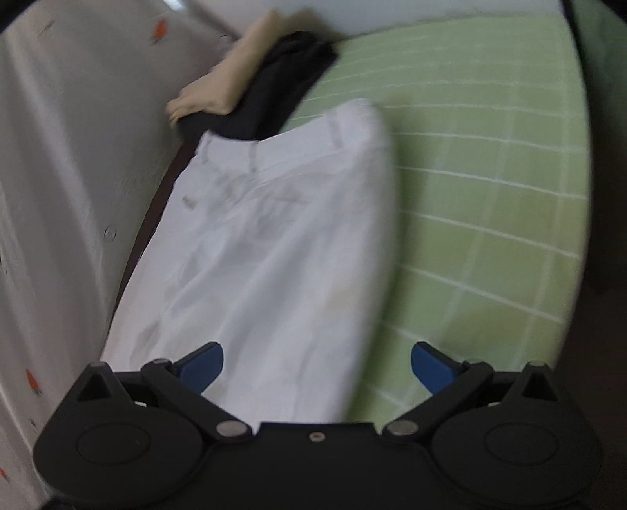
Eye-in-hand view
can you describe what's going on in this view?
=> a gripper with blue-tipped fingers is facing some clothes on a green checked surface. a white garment is spread out in front, with black and beige ones piled behind it. a pale curtain-like sheet with small orange-red marks runs along the left side.
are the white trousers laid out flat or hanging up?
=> they're laid out flat.
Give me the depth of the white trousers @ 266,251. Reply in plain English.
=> The camera is 22.9 cm from the white trousers @ 266,251.
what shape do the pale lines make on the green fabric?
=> a grid of squares
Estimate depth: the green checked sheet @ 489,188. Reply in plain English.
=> Around 16.5 cm.
